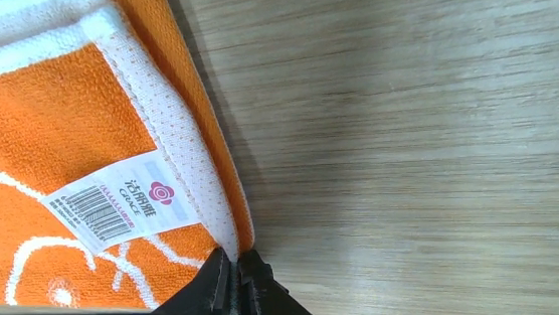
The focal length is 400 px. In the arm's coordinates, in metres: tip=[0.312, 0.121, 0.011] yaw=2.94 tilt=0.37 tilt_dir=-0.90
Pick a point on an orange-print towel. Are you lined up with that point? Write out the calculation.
Orange-print towel: at (54, 81)
Spot straight below the gripper: (237, 255)
Offset right in the picture ≈ -0.050 m
Offset up in the picture ≈ 0.067 m
Picture right, in the arm's axes = (cos(yaw), sin(yaw)) = (cos(2.94), sin(2.94)) = (-0.980, 0.200)
Picture up, in the arm's axes = (-sin(yaw), cos(yaw)) = (-0.200, -0.980)
Move = offset right * picture right + offset up * picture up = -0.050 * (-0.980, 0.200) + 0.067 * (-0.200, -0.980) = (0.036, -0.076) m
Goal = tip + move = (0.312, 0.121) + (0.036, -0.076) = (0.348, 0.045) m
Length of the move = sqrt(0.036^2 + (-0.076)^2) = 0.084 m
Lined up (within 0.02 m)? 0.084 >= 0.02, so no
